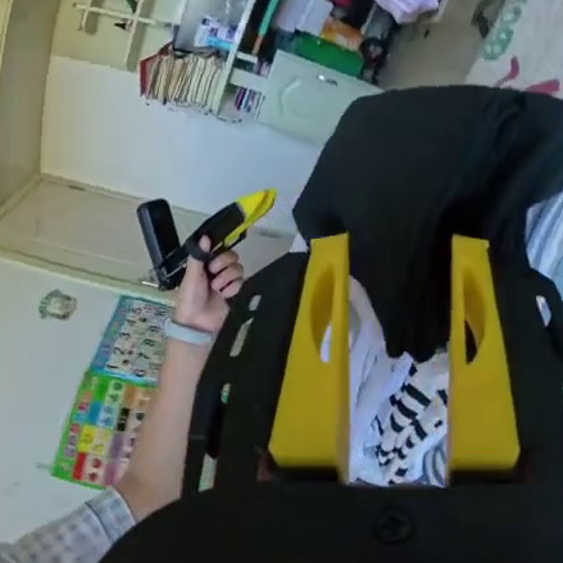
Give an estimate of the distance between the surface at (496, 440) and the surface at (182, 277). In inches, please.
Around 16.3 inches, point to point.
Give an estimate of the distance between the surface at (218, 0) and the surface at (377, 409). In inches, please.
Around 91.4 inches, point to point.
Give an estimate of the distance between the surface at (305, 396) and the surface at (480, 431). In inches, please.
Around 1.4 inches, point to point.
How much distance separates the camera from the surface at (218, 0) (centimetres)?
176.1 centimetres.
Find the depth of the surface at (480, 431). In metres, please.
0.058 metres.
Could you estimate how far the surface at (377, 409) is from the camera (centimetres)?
It's about 28.6 centimetres away.
